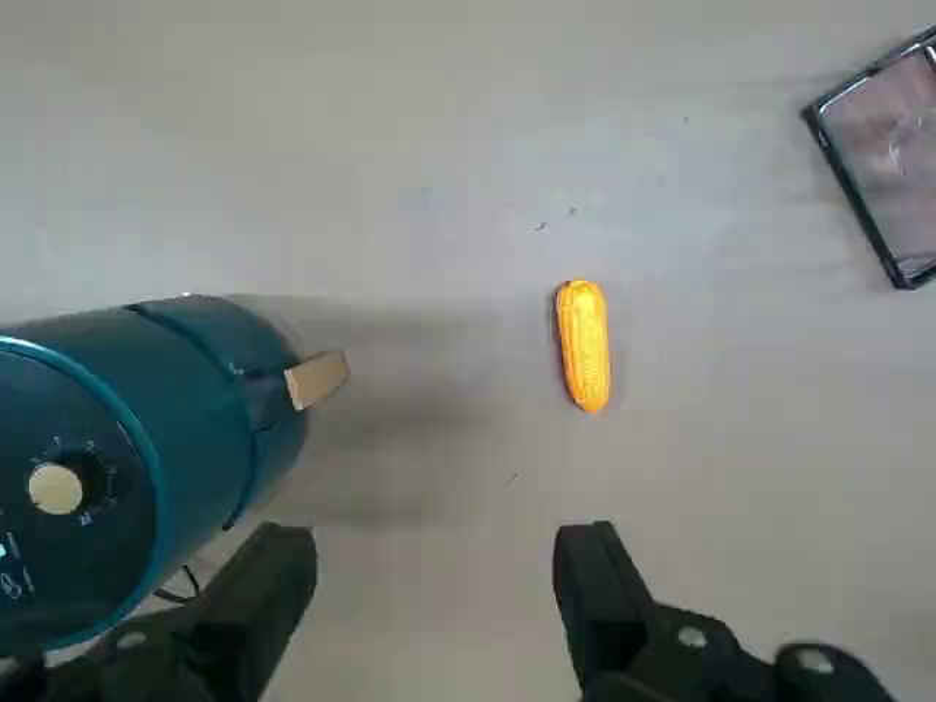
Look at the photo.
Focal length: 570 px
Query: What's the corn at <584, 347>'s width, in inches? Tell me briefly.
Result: The breadth of the corn at <584, 347> is about 1.8 in.
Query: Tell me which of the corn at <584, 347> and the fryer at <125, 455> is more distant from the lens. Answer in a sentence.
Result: Comparing the fryer at <125, 455> and the corn at <584, 347>, the more distant object is the corn.
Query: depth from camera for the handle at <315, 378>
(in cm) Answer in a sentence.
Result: From the viewpoint of this photo, the handle at <315, 378> is 51.5 cm away.
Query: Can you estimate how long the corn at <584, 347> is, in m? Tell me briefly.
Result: Along its longest axis, the corn at <584, 347> measures 0.132 m.
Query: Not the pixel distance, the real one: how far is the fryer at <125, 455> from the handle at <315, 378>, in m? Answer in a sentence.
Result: From the fryer at <125, 455> to the handle at <315, 378> it is 0.189 m.
